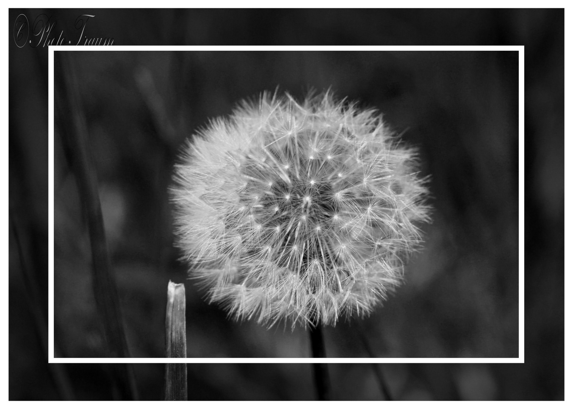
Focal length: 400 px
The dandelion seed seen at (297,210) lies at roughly 6.8 centimetres from the camera.
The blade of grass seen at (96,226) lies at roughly 8.1 centimetres from the camera.
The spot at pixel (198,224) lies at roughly 7.5 centimetres from the camera.
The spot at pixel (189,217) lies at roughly 7.8 centimetres from the camera.
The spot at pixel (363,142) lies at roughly 7.3 centimetres from the camera.
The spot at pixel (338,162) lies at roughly 7.0 centimetres from the camera.
